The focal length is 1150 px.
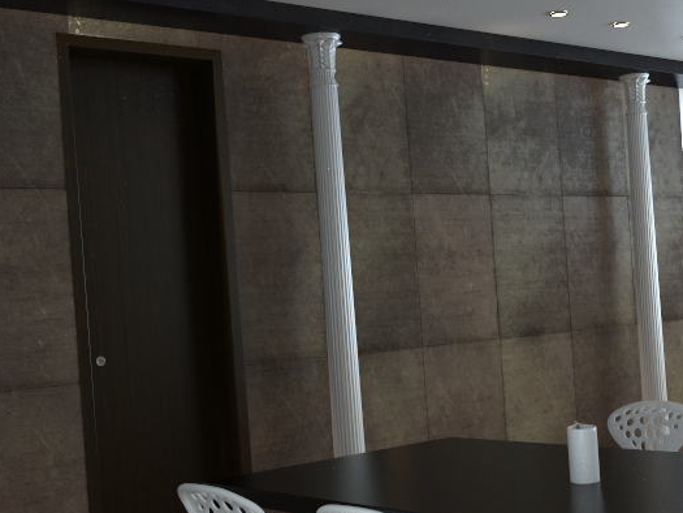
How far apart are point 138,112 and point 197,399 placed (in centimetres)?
166

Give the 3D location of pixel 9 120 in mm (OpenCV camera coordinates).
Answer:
(-1644, -672, 5956)

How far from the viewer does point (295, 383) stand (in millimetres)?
6879

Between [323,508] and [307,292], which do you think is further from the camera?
[307,292]

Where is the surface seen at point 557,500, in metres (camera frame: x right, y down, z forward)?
(0.60, 0.68, 3.17)

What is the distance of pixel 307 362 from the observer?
694 centimetres

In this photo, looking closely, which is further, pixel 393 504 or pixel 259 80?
pixel 259 80

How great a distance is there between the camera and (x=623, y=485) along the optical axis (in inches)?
131

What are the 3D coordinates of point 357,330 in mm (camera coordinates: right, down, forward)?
(99, 458, 7188)

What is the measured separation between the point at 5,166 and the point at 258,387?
1.86 metres

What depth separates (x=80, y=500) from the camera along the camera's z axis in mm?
6015

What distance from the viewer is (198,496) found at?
11.3 feet

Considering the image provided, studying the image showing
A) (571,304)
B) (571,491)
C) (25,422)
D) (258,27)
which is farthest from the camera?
(571,304)

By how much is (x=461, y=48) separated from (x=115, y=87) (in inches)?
87.4

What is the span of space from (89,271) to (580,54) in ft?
12.3

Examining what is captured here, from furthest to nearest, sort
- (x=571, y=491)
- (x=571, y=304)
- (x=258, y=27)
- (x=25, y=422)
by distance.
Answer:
(x=571, y=304), (x=258, y=27), (x=25, y=422), (x=571, y=491)

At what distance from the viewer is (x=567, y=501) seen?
10.3ft

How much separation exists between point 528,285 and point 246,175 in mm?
2430

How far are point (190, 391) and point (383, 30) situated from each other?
94.5 inches

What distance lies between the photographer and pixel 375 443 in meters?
7.21

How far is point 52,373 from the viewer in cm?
598

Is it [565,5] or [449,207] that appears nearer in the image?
[565,5]

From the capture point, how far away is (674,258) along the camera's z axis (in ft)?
30.3
